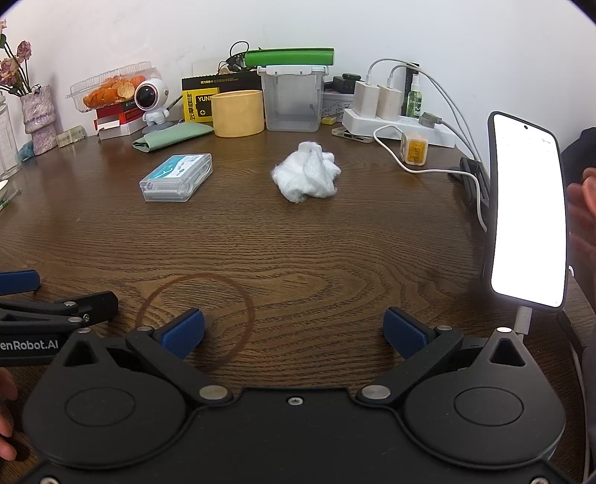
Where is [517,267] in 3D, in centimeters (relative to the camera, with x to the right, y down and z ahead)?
(14.2, 1.5, 13.3)

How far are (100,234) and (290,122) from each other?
0.36 metres

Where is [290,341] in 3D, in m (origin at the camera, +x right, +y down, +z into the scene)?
(-0.001, 0.052, 0.143)

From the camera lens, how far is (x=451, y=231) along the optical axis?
8.83 inches

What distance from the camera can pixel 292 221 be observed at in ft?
0.77

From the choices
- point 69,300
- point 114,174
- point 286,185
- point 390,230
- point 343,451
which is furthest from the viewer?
point 114,174

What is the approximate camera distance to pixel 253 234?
221mm

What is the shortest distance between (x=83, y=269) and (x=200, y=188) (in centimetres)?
15.4

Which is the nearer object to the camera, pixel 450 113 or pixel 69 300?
pixel 69 300

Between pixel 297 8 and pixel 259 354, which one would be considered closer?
pixel 259 354

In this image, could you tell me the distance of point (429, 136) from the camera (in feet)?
1.37

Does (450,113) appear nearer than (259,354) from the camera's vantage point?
No

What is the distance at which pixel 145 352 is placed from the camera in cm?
6.9

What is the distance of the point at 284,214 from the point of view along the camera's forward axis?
0.24 metres

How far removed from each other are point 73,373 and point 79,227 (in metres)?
0.27

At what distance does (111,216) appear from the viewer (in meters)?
0.25

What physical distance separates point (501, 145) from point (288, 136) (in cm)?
34.4

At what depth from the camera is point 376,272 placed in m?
0.18

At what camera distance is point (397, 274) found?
183mm

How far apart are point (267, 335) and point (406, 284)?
98 mm

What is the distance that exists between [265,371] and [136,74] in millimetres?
722

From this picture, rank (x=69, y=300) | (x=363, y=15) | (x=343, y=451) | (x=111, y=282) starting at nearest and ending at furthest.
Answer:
(x=343, y=451)
(x=69, y=300)
(x=111, y=282)
(x=363, y=15)

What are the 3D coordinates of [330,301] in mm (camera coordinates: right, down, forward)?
(23, 34, 166)
